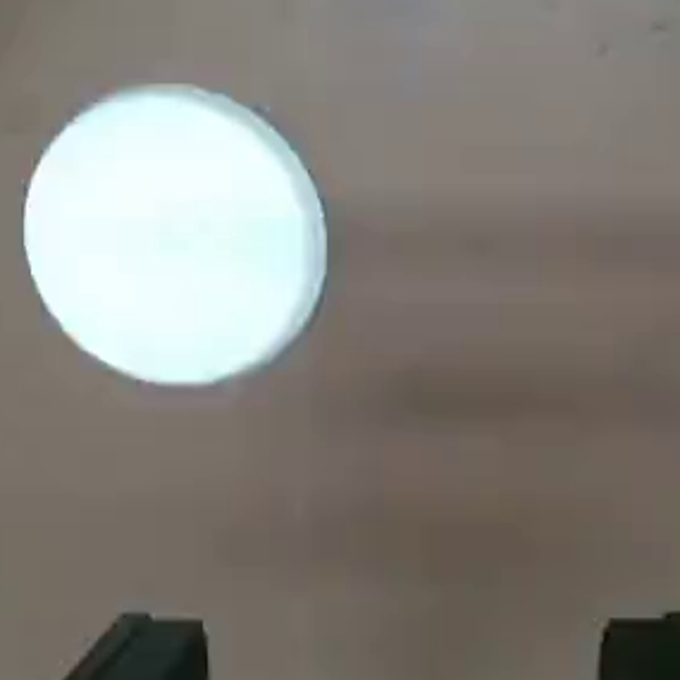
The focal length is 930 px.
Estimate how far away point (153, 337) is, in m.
0.553
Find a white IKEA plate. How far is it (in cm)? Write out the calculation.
Pixel: (172, 235)
Endpoints: (25, 236), (325, 236)
Size in the image = 325 - 25 = 300 px
True size ≈ 17.6 cm
Distance from the camera = focal length × true size / size in the image = 930 × 17.6 / 300 = 54.6 cm
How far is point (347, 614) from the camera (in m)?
0.639
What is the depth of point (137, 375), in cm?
56.4
